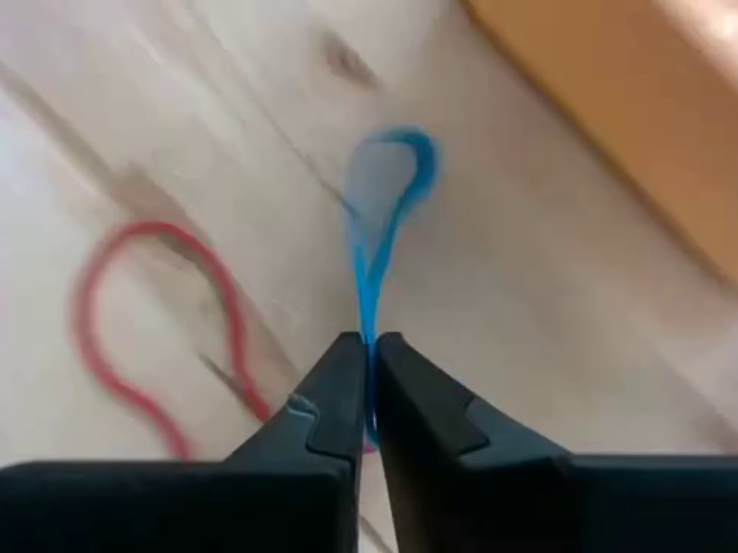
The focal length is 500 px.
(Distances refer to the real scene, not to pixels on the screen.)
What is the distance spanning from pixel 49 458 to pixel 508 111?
0.157m

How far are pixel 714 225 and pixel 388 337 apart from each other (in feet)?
0.260

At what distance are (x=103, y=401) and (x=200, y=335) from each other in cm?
3.2

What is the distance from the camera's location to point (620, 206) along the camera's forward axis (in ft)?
0.463

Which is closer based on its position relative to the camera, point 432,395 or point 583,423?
point 432,395

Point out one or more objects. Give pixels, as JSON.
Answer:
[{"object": "blue rubber band", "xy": [380, 200]}, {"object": "red band", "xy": [154, 332]}]

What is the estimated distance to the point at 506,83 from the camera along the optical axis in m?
0.143

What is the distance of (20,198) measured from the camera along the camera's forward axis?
134mm

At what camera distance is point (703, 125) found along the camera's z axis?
0.317ft

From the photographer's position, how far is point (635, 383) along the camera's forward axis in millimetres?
137

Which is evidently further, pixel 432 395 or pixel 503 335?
pixel 503 335

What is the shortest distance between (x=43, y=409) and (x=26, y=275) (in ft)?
0.122

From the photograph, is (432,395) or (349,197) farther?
(349,197)

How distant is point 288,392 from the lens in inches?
5.23

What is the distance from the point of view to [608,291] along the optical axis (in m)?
0.139

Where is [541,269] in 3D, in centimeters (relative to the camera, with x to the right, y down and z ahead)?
(4.6, -0.2, 13.9)

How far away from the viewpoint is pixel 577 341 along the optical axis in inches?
5.42

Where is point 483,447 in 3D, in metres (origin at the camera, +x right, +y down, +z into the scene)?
(0.014, 0.021, 0.062)
